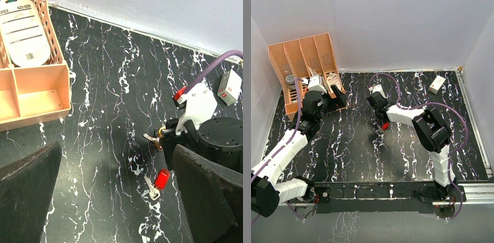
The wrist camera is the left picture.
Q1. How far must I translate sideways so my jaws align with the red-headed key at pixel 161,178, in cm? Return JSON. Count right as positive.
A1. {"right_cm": 9.4}

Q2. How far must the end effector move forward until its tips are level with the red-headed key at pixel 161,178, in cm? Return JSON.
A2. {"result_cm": 10.4}

